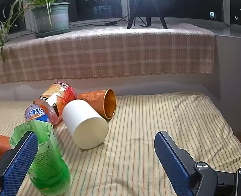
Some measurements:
In this image, the depth of the green bottle at (46, 164) is roughly 0.182m.
In this image, the depth of pixel (143, 86) is roughly 0.505m.
In this image, the depth of the white cup at (86, 125) is roughly 0.289m.
In this image, the depth of pixel (191, 35) is roughly 0.428m.
In this image, the depth of pixel (200, 154) is roughly 0.277m.
In this image, the depth of pixel (45, 20) is roughly 0.484m.
From pixel (186, 137) to the green bottle at (46, 164) it is 0.274m.
In camera coordinates, pixel (193, 82) has a depth of 0.504m.
